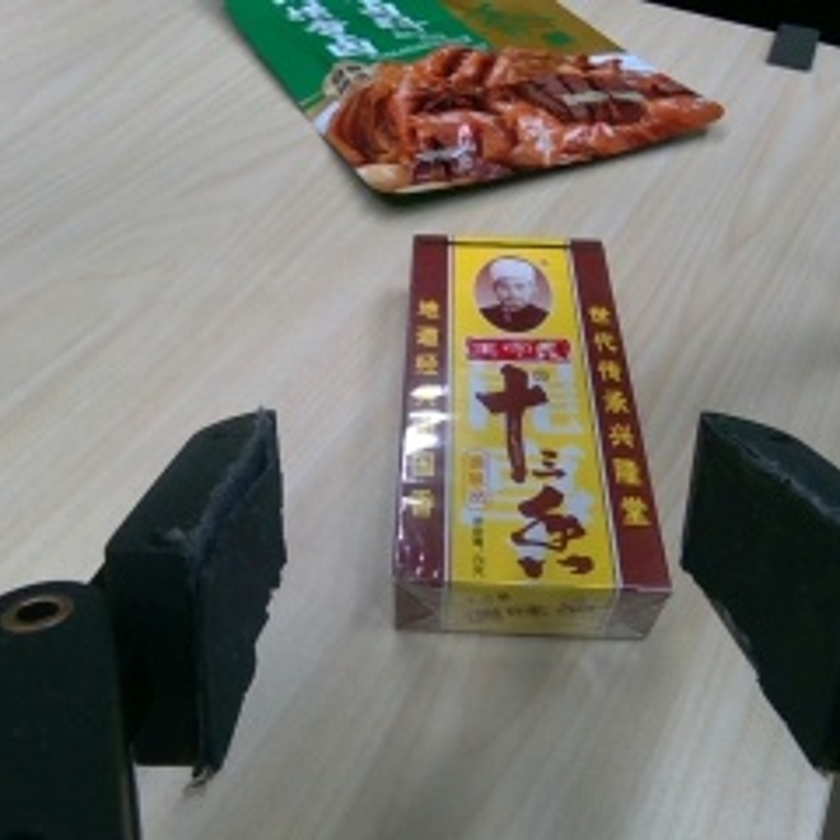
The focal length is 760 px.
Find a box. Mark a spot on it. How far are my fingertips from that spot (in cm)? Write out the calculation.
Where the fingertips would meet: pixel (484, 470), depth ≈ 11.4 cm
Box: pixel (530, 439), depth ≈ 18.2 cm
Forward = object depth - fingertip depth = 18.2 - 11.4 = 6.8 cm
Right of the fingertips ≈ 1.7 cm
Down from the fingertips ≈ -0.3 cm
Total distance = sqrt(forward^2 + right^2 + down^2) = sqrt(6.8^2 + 1.7^2 + (-0.3)^2) = 7.0 cm
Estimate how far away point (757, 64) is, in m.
0.365
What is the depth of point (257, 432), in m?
0.095
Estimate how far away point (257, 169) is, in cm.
29.8
